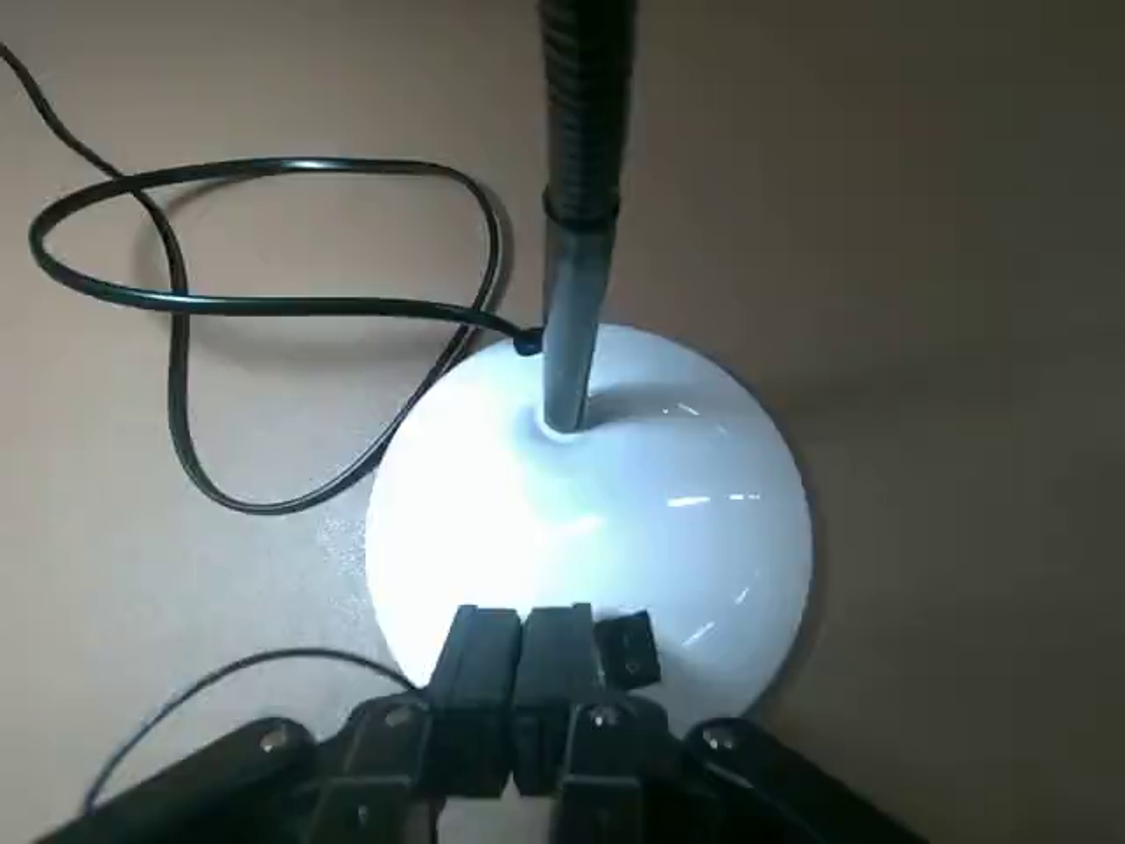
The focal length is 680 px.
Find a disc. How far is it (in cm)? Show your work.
Pixel: (665, 510)
Opposite edges: (376, 477), (811, 560)
Size in pixels = √((811 - 376)² + (560 - 477)²) = 443 px
Physical size ≈ 13.9 cm
Distance from the camera = focal length × physical size / size in pixels = 680 × 13.9 / 443 = 21.3 cm
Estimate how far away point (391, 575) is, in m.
0.208
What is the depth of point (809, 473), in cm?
22.7
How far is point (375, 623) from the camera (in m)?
0.212
